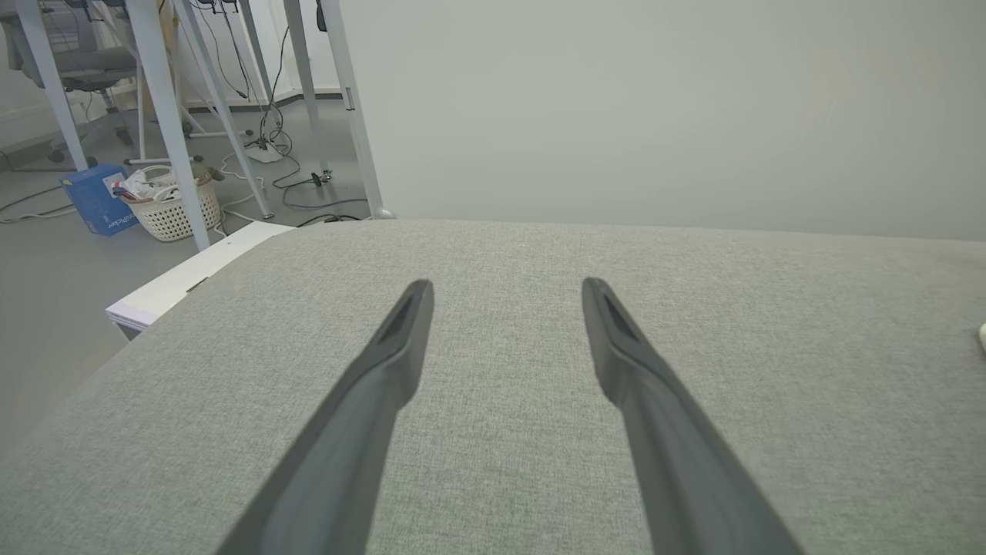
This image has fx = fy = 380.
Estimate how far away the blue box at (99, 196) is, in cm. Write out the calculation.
Physical size ≈ 21.3 cm
Endpoints: (90, 168), (113, 234)
Size in the image = √((113 − 90)² + (234 − 168)²) = 70 px
Distance from the camera = focal length × physical size / size in the image = 380 × 21.3 / 70 = 115.6 cm
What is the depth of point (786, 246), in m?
0.35
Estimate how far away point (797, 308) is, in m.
0.26
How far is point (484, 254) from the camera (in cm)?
34.0
